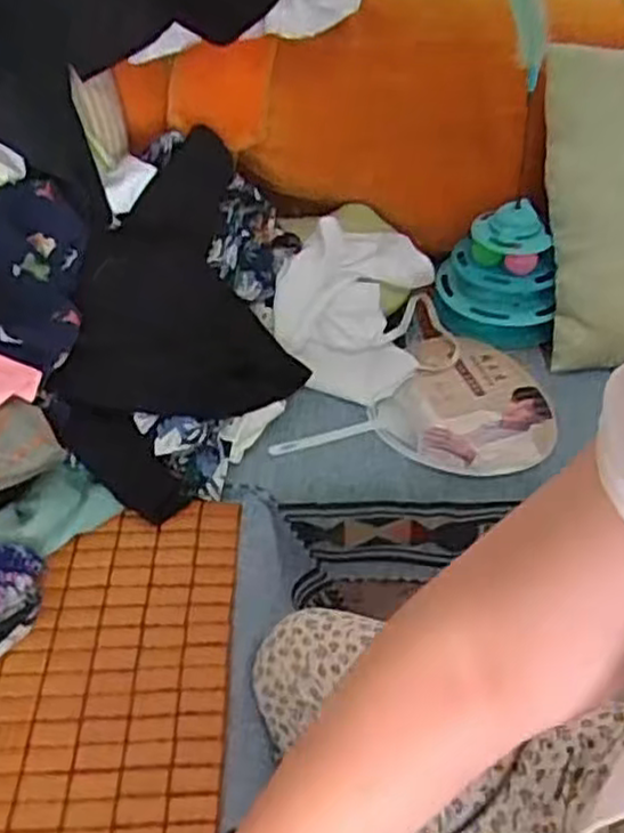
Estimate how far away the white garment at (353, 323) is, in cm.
104.0
